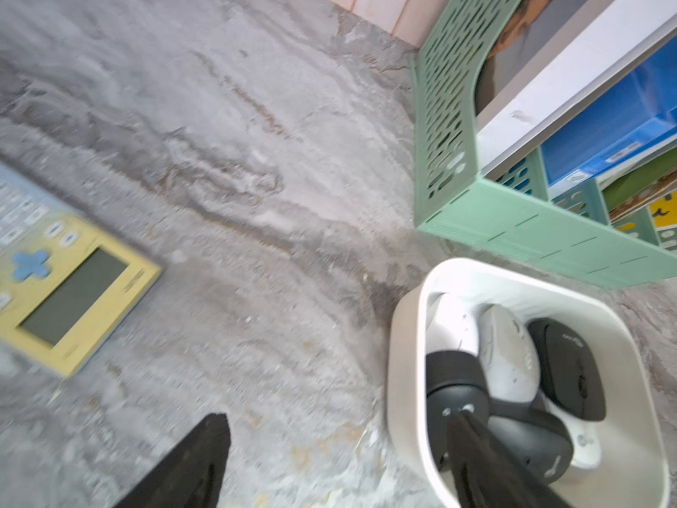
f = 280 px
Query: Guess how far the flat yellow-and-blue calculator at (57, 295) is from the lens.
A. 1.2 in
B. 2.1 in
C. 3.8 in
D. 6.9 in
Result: D
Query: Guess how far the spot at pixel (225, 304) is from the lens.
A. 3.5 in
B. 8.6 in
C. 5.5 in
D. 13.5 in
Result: B
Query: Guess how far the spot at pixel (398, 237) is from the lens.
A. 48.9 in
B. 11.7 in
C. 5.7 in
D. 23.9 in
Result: B
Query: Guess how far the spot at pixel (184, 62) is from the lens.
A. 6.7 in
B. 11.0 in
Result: B
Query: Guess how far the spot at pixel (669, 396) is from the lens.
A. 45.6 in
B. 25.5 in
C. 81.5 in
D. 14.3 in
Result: D
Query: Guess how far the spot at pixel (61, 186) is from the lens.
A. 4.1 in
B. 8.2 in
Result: B
